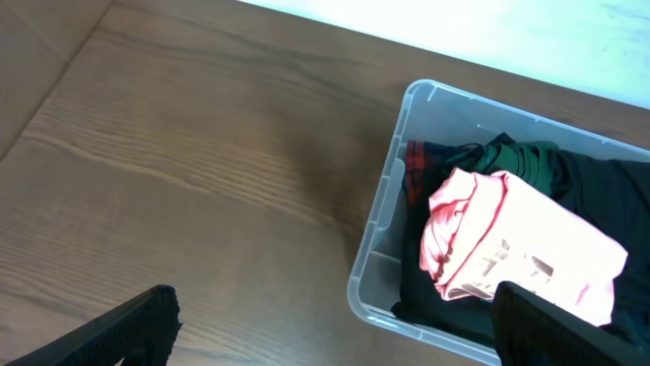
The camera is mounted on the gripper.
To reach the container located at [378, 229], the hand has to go right.
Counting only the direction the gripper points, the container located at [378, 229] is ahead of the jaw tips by 22.2 cm.
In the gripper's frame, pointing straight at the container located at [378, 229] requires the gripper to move down.
